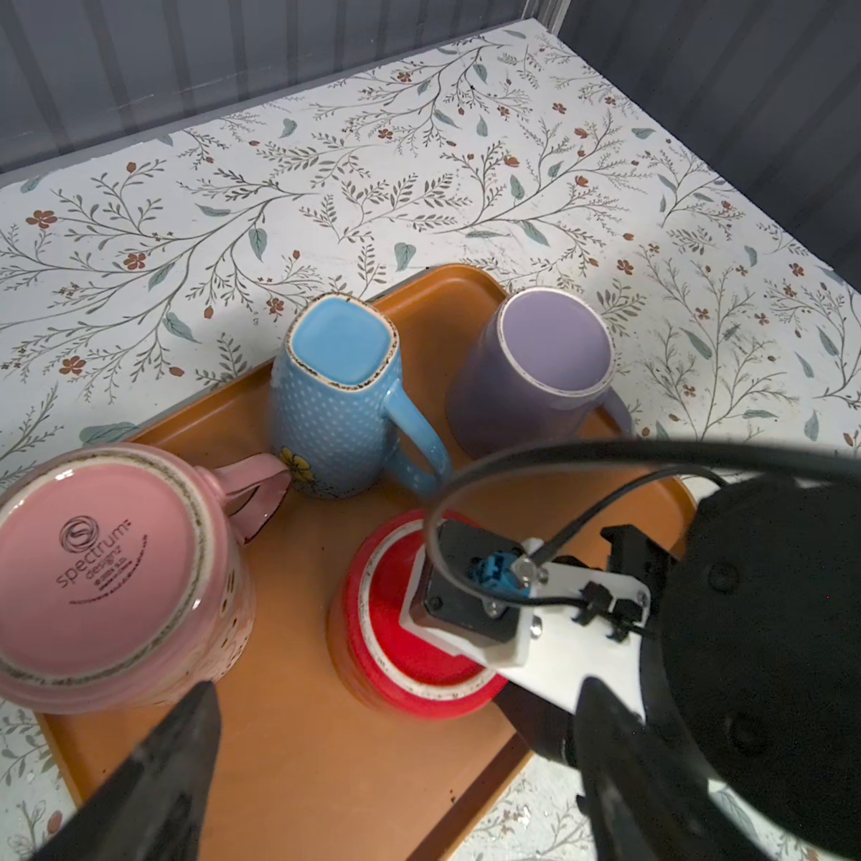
fingers to the orange-brown plastic tray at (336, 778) forward along the gripper's axis: 85mm.
range to the mug at (341, 405) from gripper tips: 150mm.
the orange-brown plastic tray lateral position vs fingertips: Left by 29mm.
Fingers up or down in cam image for the orange-brown plastic tray: Down.
